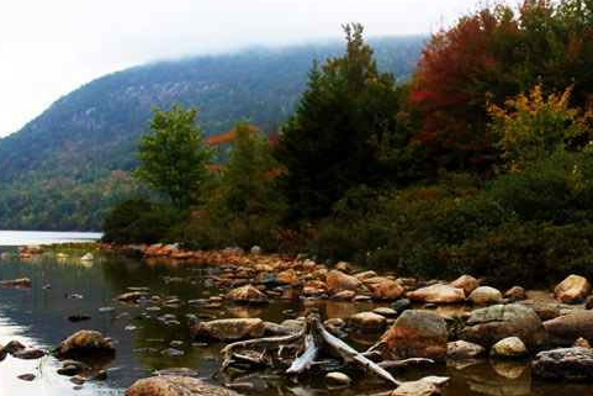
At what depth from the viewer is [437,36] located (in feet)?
118

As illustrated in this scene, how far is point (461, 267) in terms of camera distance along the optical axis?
20.7m

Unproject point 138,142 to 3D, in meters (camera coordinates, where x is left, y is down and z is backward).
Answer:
(11.67, -4.14, -59.41)

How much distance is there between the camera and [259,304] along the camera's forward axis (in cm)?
1950

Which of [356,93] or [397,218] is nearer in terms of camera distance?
[397,218]

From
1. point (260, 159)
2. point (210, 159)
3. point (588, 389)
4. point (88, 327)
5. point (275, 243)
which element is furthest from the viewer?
point (210, 159)

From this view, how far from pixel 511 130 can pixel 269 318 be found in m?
15.4

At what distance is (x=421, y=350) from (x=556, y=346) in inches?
95.3

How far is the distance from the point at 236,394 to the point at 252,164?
145 feet

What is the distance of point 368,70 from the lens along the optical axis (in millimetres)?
42802

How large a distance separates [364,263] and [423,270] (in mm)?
4931

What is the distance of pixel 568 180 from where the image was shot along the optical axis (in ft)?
70.6

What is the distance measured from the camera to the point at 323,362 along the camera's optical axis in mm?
11212

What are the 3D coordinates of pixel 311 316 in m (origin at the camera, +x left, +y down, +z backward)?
(-0.24, 1.78, -11.31)

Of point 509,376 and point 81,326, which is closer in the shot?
point 509,376

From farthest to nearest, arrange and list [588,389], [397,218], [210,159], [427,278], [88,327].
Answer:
[210,159], [397,218], [427,278], [88,327], [588,389]

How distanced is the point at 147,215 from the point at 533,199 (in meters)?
38.8

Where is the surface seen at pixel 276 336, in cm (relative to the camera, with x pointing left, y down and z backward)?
(32, 238, -1305)

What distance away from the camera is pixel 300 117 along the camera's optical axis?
38.0 metres

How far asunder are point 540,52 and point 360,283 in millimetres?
16184

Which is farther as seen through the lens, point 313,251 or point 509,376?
point 313,251

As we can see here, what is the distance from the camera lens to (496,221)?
70.8 feet

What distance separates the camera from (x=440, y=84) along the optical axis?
33.4 metres
